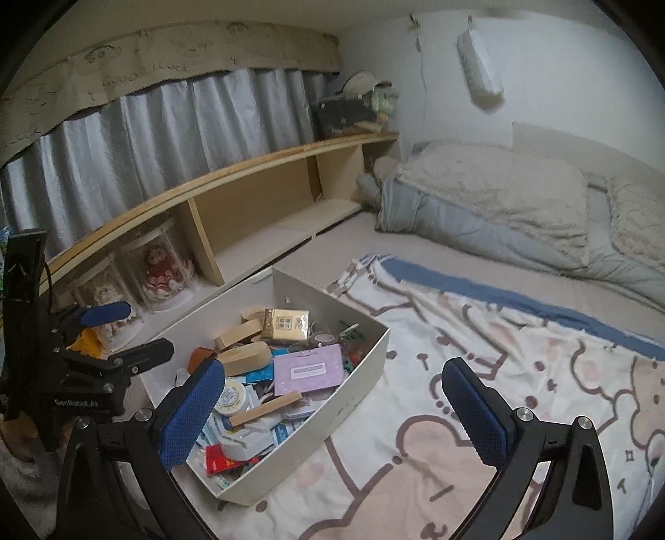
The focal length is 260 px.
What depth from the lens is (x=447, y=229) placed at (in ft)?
2.337

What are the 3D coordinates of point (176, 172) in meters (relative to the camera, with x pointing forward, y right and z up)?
(0.681, -0.531, 0.382)

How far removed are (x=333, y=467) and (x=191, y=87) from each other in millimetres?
1114

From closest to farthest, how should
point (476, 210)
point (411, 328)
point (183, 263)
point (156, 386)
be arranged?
point (156, 386) < point (411, 328) < point (183, 263) < point (476, 210)

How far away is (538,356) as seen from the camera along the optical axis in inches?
13.39

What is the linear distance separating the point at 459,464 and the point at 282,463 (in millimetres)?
224

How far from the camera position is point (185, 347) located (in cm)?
37.5

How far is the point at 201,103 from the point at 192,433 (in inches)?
39.52

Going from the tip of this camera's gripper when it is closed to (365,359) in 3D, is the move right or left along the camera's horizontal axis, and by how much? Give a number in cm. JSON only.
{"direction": "right", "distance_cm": 3.6}

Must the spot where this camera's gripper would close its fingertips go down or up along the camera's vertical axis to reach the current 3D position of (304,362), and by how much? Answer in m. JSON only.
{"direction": "down", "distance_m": 0.067}

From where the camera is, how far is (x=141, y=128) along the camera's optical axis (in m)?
0.528

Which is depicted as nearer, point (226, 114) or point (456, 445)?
point (456, 445)

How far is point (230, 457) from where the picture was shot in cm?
21.8

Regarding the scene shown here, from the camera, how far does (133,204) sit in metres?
0.617

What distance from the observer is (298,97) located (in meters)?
0.935

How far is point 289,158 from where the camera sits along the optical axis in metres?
0.677

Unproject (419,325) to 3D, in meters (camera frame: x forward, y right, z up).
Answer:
(0.474, 0.165, -0.076)

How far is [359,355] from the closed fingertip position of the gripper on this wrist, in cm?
28.9

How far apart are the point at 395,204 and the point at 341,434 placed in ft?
2.233

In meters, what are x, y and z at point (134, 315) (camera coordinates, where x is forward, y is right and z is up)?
(0.519, -0.523, -0.076)

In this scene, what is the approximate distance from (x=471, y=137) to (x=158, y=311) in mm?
1332

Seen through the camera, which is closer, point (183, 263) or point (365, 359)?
point (365, 359)

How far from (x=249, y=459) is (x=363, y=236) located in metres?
0.731

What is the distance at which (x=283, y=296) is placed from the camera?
19.91 inches

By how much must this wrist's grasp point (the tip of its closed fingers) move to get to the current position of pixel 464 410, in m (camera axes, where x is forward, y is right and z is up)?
(-0.045, 0.051, -0.013)

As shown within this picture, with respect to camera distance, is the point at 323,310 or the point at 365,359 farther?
the point at 323,310

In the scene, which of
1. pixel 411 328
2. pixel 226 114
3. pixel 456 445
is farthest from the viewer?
pixel 226 114
